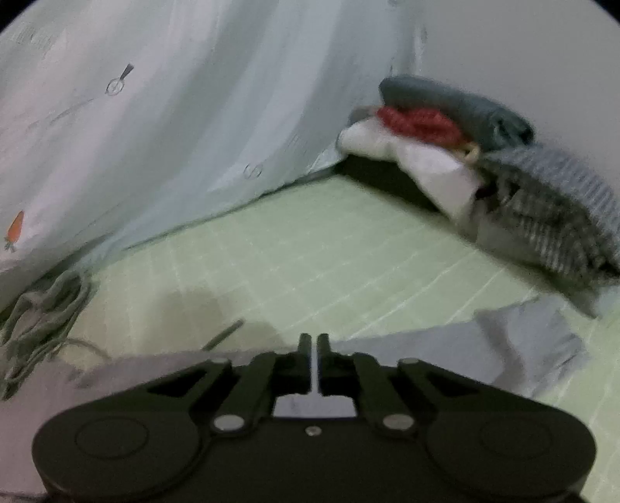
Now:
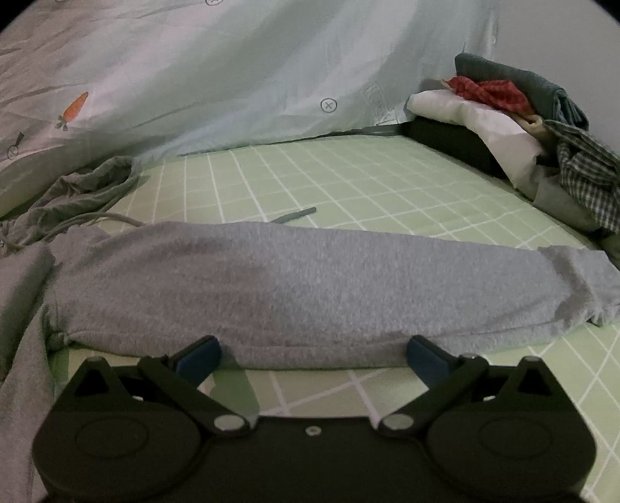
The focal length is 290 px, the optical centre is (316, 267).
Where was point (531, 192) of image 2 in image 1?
[472, 232]
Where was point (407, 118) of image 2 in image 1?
[340, 158]
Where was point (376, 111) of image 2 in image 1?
[306, 159]
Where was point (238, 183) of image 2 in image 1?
[175, 291]
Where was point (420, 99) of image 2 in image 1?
[349, 136]
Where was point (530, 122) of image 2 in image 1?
[465, 152]
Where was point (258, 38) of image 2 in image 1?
[167, 120]
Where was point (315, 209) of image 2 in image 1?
[241, 322]
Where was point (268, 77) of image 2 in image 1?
[187, 157]
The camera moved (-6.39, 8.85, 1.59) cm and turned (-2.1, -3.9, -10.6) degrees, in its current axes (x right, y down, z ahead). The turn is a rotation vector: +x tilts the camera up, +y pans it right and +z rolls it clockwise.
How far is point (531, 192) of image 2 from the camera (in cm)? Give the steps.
Match in image 1: (472, 232)
Lens distortion: too large to triangulate
Depth by eye ≈ 31.4 cm
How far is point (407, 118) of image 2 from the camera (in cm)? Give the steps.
Match in image 1: (340, 158)
Lens distortion: too large to triangulate
Depth by eye ≈ 53.9 cm
